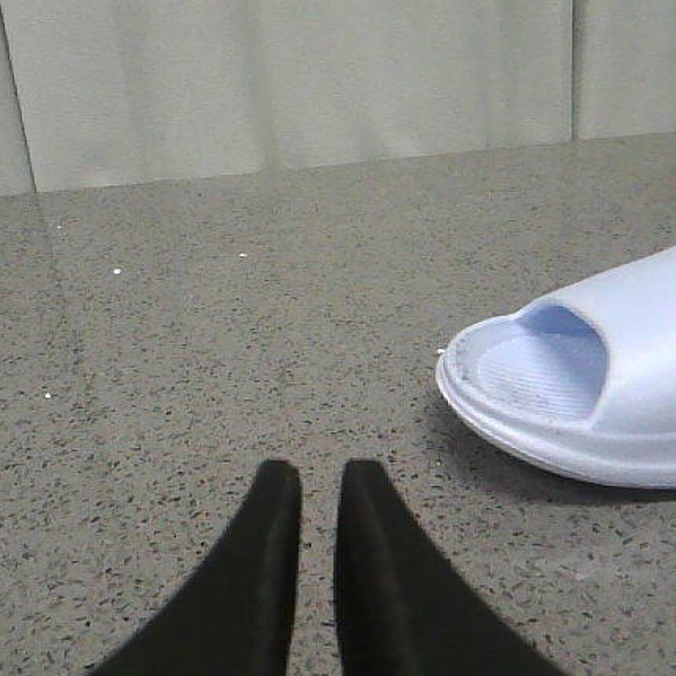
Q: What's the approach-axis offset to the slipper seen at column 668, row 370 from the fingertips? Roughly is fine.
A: 109 millimeters
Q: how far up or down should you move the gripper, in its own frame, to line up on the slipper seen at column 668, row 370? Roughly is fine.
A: Down by 29 millimeters
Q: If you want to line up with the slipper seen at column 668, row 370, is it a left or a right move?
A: Right
